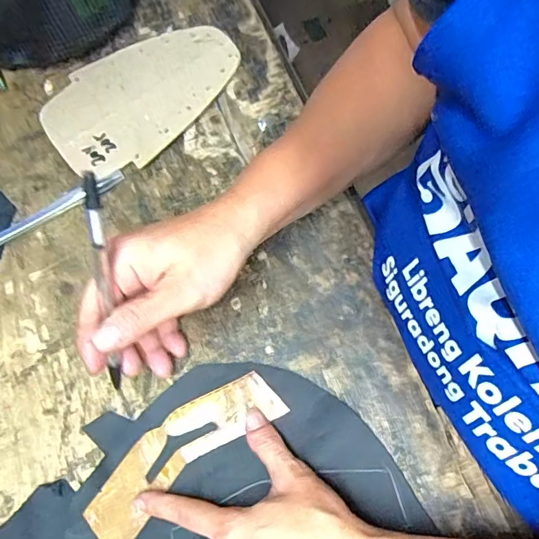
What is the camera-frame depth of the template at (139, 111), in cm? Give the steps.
Edge pixels: (57, 152), (230, 37)
Actual size across the line of sight ≈ 16.9 cm
Size in the image = √((230 - 57)² + (152 - 37)²) = 208 px
Focal length ≈ 480 px
Distance from the camera = focal length · actual size / size in the image = 480 · 16.9 / 208 = 39.0 cm
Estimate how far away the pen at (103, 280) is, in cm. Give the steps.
Edge pixels: (88, 171), (119, 390)
Actual size across the line of sight ≈ 11.8 cm
Size in the image = √((119 - 88)² + (390 - 171)²) = 221 px
Distance from the camera = focal length · actual size / size in the image = 480 · 11.8 / 221 = 25.6 cm
